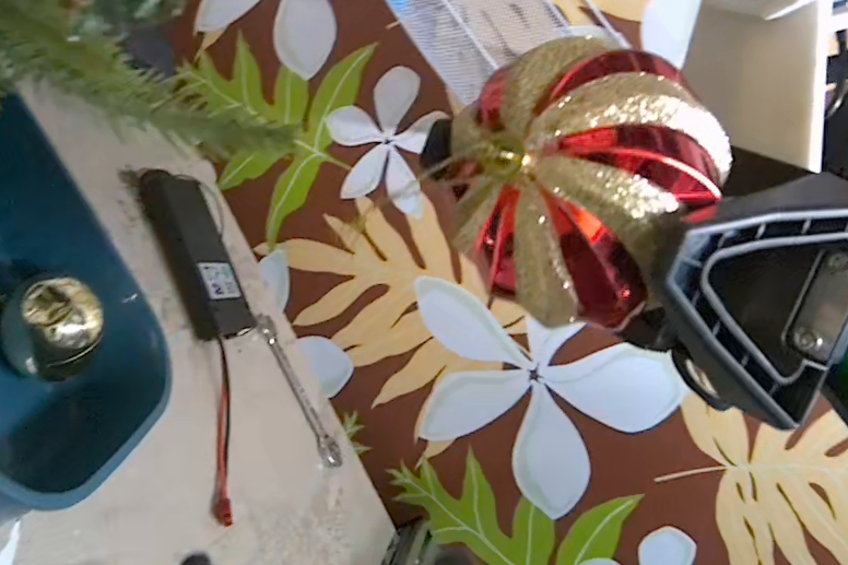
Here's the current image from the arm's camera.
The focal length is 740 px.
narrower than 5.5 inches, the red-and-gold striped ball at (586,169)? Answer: Yes.
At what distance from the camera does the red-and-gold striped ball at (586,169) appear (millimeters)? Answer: 174 millimeters.
